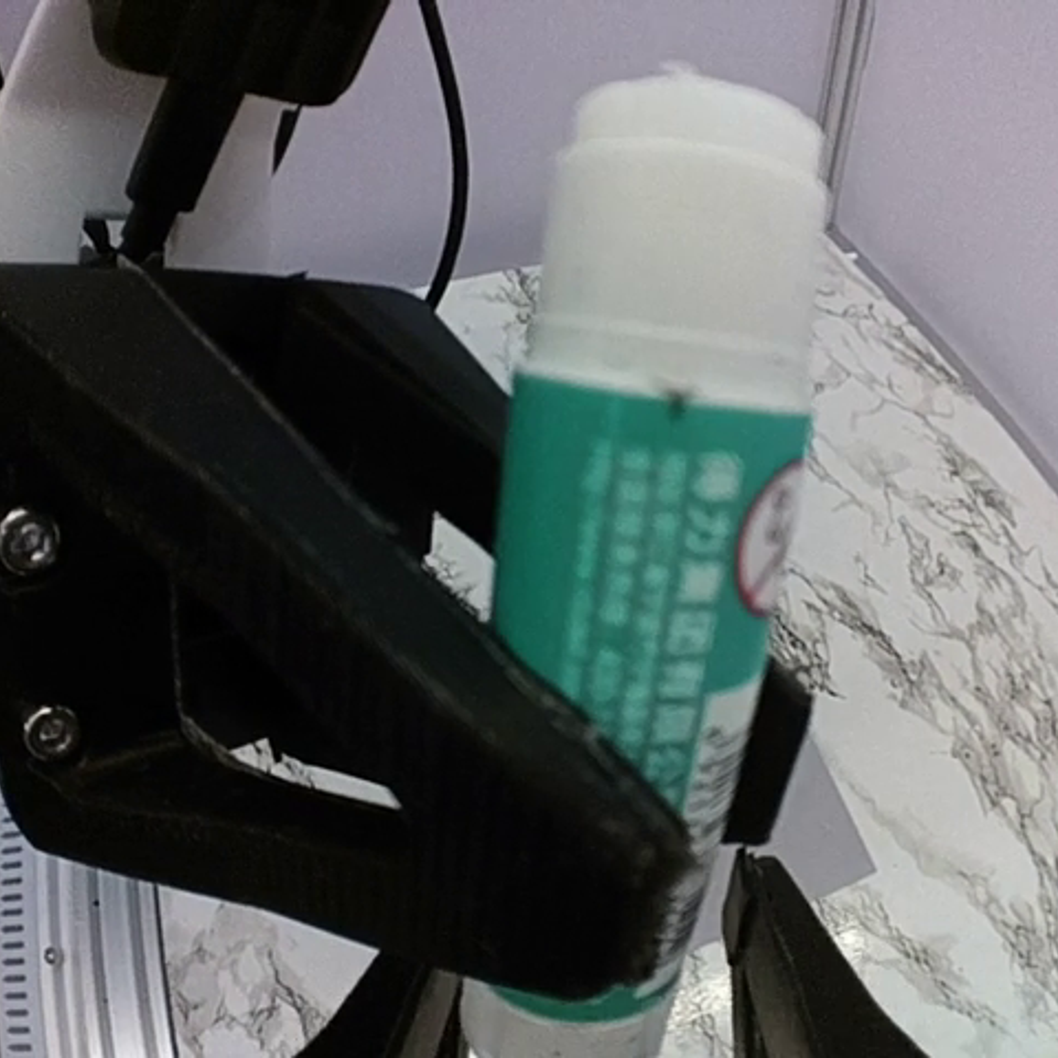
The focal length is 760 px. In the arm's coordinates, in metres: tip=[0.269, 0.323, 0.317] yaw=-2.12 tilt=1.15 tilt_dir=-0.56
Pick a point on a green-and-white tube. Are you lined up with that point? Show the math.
Green-and-white tube: pixel (657, 419)
Where the gripper would land if lowered straight down: (587, 910)
Gap right in the image ≈ 0.001 m
Gap up in the image ≈ 0.010 m
Image right, in the arm's axes = (cos(yaw), sin(yaw)) = (cos(-2.12), sin(-2.12)) = (-0.522, -0.853)
Image up, in the arm's axes = (-sin(yaw), cos(yaw)) = (0.853, -0.522)
Move = gap right · image right + gap up · image up = 0.001 · (-0.522, -0.853) + 0.010 · (0.853, -0.522) = (0.008, -0.006) m
Target = tip + move = (0.269, 0.323) + (0.008, -0.006) = (0.277, 0.317) m
Distance to move = √(0.008² + (-0.006)²) = 0.010 m
Lined up (within 0.02 m)? 0.010 < 0.02, so yes
